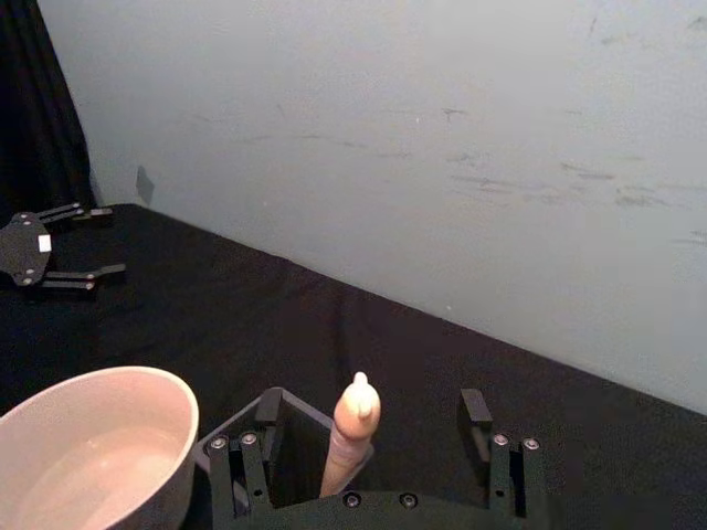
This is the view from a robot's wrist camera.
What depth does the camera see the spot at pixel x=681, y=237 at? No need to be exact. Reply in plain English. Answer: The spot at pixel x=681, y=237 is at a depth of 323 mm.
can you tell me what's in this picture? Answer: a black gripper reaches over a dark cloth with a pale bowl and a tan, rounded object with a small nub on top, while another black gripper sits off to the left by a scuffed grey wall.
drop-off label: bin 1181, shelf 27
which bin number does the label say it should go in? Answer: the label says bin 1181.
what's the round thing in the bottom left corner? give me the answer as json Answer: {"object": "pale pinkish bowl"}
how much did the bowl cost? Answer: i can't tell the price of the bowl from a photo.
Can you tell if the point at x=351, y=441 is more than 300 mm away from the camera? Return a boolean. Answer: False
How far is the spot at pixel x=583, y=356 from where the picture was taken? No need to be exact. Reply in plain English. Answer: The spot at pixel x=583, y=356 lies at roughly 406 mm from the camera.
